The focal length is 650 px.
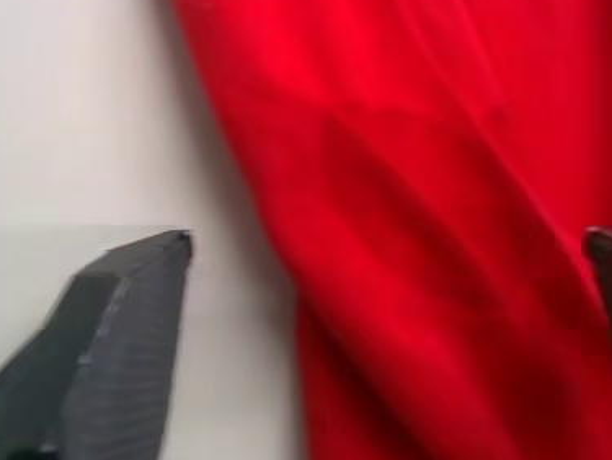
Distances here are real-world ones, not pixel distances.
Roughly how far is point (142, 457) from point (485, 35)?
0.111 meters

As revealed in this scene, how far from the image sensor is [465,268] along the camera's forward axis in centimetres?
10.7

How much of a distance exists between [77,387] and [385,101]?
3.02 inches

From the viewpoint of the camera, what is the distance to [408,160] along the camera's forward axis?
0.370 ft

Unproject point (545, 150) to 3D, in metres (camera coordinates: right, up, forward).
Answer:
(0.048, 0.016, 0.127)

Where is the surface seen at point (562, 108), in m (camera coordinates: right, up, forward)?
(0.055, 0.026, 0.135)

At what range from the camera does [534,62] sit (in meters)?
0.139

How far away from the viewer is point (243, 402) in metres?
0.100

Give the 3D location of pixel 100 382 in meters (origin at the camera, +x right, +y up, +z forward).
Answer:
(-0.021, -0.015, 0.066)

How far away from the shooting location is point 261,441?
0.098 metres

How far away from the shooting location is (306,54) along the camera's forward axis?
0.119 m

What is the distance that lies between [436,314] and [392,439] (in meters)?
0.021

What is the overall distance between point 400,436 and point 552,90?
0.086 meters

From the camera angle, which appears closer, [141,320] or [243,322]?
[141,320]

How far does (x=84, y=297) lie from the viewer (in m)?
0.071

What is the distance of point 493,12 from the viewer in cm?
14.3

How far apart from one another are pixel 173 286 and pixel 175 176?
0.036 metres

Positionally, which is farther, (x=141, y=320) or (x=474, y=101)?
(x=474, y=101)

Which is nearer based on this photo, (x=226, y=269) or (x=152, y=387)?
(x=152, y=387)

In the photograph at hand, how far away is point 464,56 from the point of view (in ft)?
0.423

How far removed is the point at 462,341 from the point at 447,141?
0.038 m
